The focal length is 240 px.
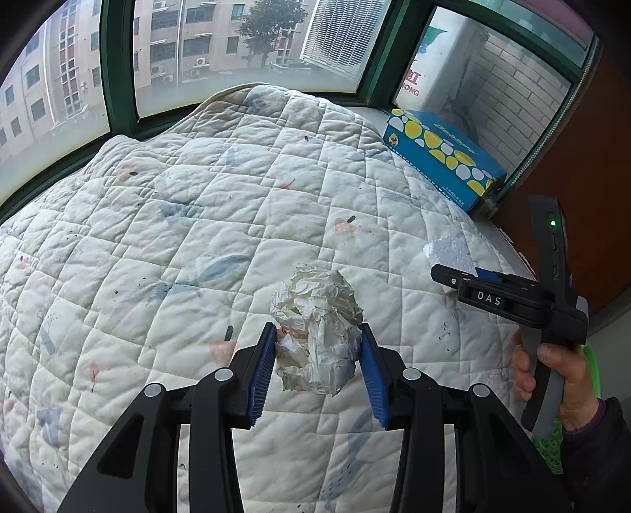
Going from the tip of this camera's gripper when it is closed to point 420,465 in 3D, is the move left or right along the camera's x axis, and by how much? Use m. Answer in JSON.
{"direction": "right", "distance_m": 0.025}

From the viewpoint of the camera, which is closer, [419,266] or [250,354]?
[250,354]

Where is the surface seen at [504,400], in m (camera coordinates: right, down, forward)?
(0.226, 0.157, 0.190)

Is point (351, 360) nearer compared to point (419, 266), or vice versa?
point (351, 360)

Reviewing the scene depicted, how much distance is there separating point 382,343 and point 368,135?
0.368 m

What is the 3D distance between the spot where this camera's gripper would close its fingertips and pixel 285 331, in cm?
2.5

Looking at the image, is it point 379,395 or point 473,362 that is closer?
point 379,395

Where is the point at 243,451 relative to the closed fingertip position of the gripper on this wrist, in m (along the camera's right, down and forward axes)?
(-0.052, 0.099, 0.005)

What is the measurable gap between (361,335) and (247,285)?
129 millimetres

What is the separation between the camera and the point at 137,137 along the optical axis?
29.8cm

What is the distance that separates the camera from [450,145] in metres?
0.326

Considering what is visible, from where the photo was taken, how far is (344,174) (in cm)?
32.8

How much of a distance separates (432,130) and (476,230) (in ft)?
0.634

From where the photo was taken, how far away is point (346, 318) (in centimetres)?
11.0

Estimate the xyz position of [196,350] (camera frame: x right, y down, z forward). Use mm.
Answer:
(-94, 65, 169)

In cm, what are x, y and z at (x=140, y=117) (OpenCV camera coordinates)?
(-32.4, -28.2, 29.8)

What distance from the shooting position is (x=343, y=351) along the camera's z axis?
101mm

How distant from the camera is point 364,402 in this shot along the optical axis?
0.575 feet

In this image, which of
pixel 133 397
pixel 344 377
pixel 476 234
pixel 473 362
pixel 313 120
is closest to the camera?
pixel 344 377

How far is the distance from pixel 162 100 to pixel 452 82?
92.6 centimetres

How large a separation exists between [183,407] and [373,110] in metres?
0.731

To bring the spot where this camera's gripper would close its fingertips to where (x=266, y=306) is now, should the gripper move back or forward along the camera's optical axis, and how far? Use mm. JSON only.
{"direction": "forward", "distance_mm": 72}

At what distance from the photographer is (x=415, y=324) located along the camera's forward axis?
223 millimetres

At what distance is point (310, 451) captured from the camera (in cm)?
14.6

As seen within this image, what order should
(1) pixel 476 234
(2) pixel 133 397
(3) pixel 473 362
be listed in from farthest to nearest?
(1) pixel 476 234 > (3) pixel 473 362 > (2) pixel 133 397

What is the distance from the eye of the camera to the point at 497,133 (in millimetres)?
717

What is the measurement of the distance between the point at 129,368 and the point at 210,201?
19.4 centimetres
